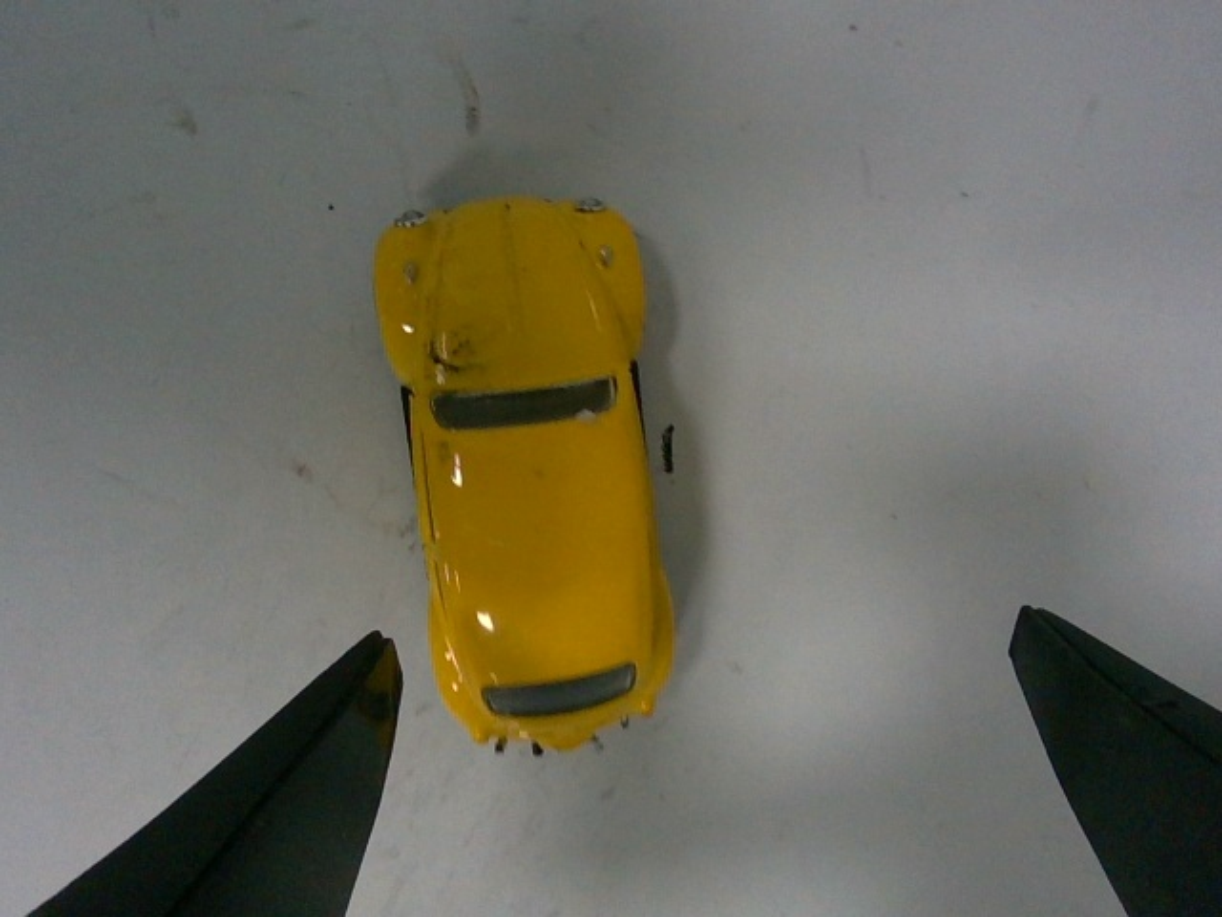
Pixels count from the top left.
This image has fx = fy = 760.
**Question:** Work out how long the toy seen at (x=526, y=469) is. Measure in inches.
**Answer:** about 3.7 in

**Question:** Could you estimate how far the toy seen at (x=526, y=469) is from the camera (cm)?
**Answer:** about 12.0 cm

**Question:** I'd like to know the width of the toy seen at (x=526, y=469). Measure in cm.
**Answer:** about 3.9 cm

